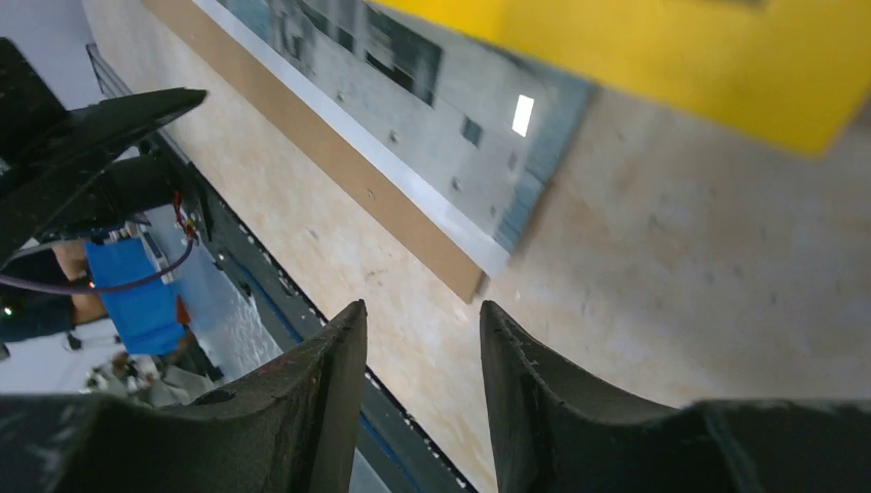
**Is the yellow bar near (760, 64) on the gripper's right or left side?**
right

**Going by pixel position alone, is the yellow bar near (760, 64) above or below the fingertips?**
above

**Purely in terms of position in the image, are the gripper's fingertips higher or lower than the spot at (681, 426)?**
higher

